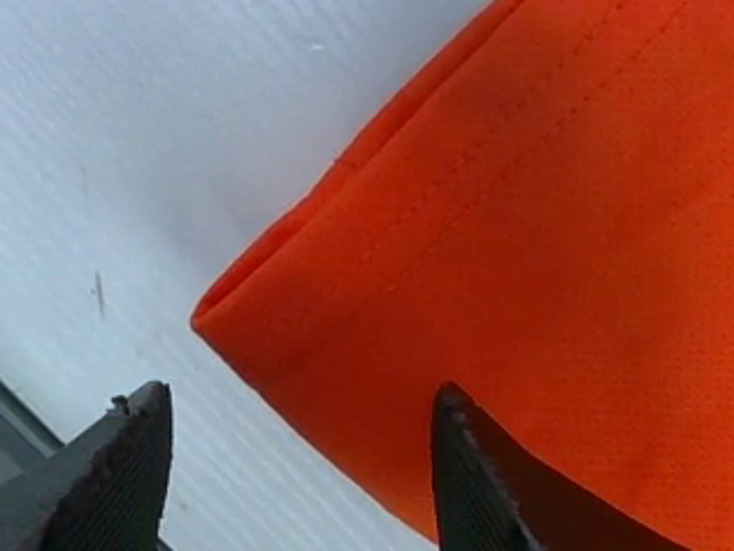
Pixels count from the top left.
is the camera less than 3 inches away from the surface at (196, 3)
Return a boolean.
false
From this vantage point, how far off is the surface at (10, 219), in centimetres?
roughly 17.5 centimetres
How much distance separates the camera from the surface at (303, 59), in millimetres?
roughly 151 millimetres
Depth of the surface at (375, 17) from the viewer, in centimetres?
roughly 14.6 centimetres
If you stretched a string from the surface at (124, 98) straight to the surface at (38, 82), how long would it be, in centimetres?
roughly 1.7 centimetres
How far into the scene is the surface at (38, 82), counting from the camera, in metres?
roughly 0.162 metres
